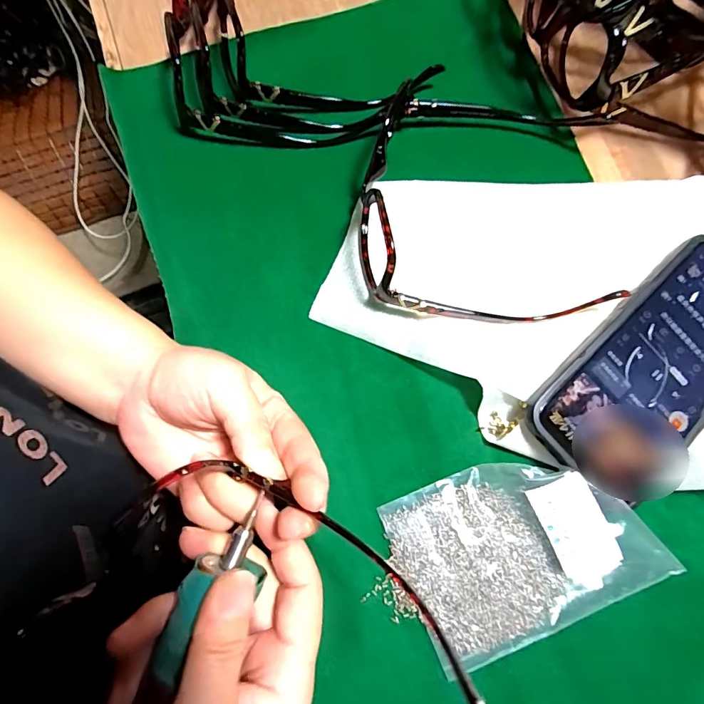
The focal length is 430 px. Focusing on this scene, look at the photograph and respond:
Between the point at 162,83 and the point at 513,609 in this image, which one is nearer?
the point at 513,609

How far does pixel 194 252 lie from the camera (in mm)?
281

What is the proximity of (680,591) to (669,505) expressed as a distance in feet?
0.148

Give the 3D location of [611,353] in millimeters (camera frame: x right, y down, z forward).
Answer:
(147, 1, 245)

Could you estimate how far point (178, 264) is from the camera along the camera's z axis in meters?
0.279

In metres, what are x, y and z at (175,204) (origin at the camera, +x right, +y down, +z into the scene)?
(-0.116, -0.098, 0.284)

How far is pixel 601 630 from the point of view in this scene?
23.5 cm

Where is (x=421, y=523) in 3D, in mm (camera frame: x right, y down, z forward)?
(39, 97, 245)

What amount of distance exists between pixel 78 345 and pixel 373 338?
16.4 cm

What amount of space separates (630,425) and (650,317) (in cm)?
6.4

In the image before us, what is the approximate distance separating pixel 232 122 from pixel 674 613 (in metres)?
0.399

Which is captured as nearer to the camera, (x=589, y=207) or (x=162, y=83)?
(x=589, y=207)

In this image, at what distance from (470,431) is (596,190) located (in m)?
0.170

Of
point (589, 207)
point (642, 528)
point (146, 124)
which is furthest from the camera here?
point (146, 124)

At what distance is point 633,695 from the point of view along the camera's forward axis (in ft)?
0.748

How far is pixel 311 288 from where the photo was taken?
0.277 m

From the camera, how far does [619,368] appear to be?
0.244 metres

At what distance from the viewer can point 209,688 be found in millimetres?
151

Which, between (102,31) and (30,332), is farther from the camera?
(102,31)

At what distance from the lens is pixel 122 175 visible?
779mm

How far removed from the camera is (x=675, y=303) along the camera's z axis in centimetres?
25.4

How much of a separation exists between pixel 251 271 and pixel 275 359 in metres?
0.063

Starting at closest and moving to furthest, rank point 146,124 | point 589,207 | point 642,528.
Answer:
point 642,528 → point 589,207 → point 146,124
